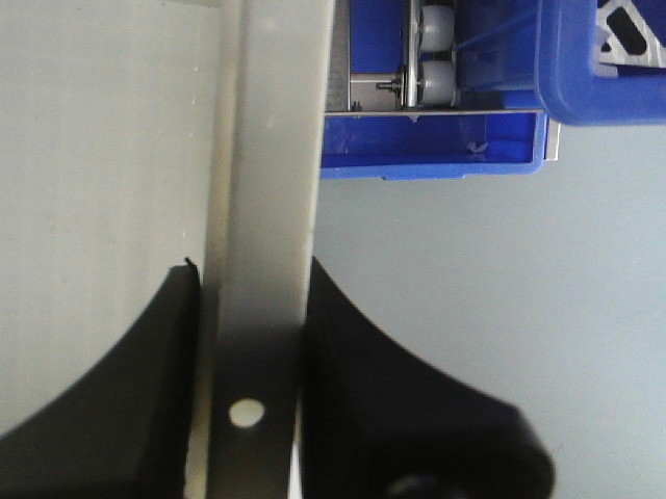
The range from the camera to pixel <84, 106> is 11 in.
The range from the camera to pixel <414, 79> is 13 in.
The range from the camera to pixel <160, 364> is 3 in.
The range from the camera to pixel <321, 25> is 3 in.
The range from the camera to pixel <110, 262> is 11 in.
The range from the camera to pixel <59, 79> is 11 in.
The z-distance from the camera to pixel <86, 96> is 11 in.
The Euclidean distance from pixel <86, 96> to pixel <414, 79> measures 7 in.
